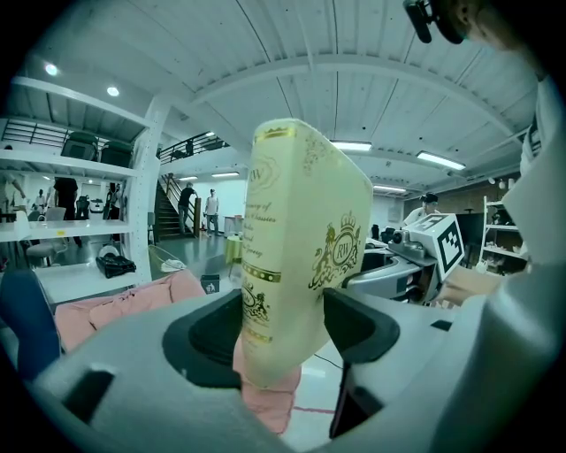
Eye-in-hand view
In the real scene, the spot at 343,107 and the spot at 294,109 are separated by 75 centimeters, point to point.
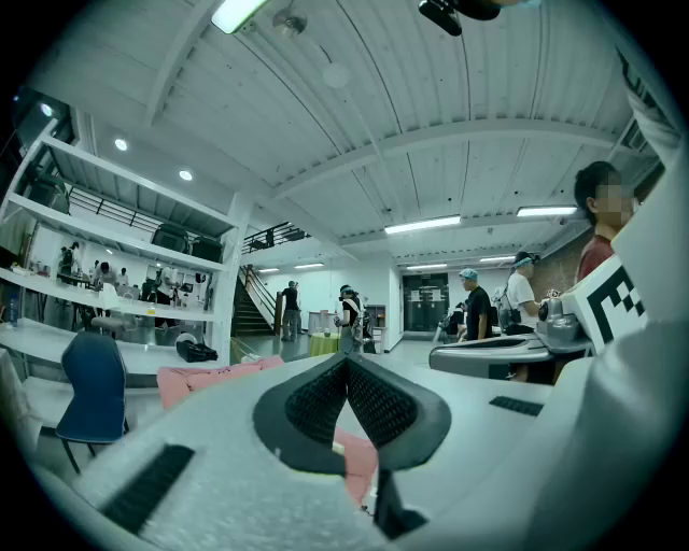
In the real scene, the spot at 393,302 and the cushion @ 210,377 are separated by 434 centimeters, point to point.
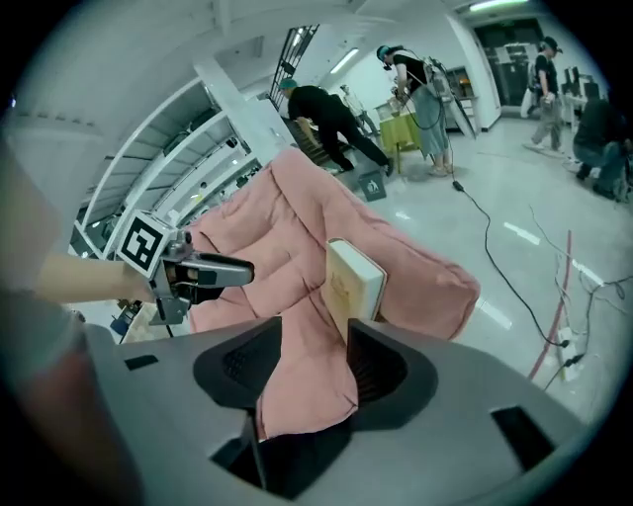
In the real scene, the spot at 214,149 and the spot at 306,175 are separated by 164 centimeters, point to point.
